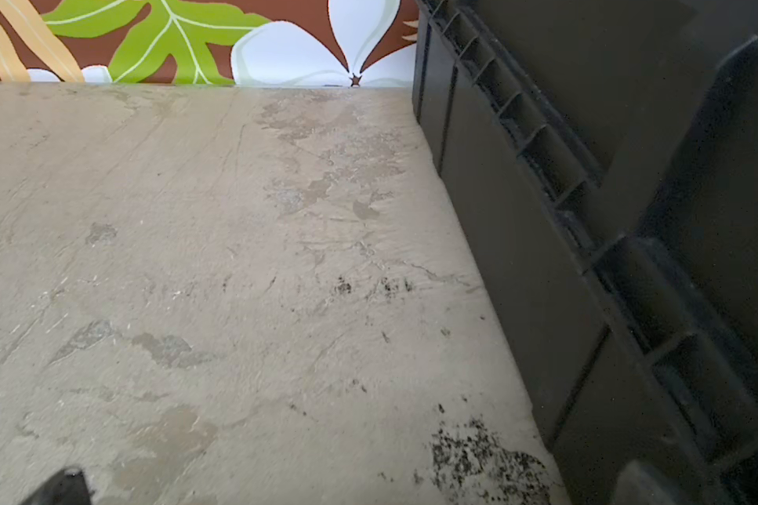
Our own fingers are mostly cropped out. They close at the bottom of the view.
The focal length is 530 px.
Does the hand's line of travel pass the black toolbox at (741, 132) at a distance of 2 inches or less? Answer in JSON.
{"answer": false}
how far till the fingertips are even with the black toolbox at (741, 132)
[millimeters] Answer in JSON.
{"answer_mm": 54}
